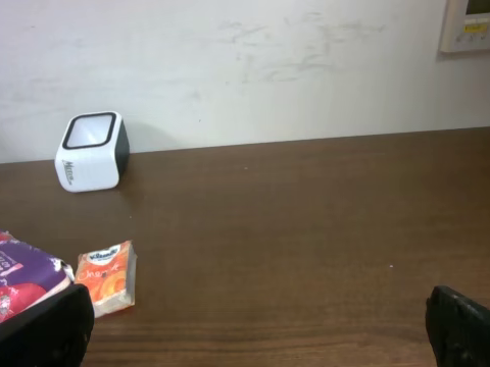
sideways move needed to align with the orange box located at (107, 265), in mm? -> 147 millimeters to the left
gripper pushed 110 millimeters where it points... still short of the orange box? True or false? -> true
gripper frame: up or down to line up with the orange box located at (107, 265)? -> down
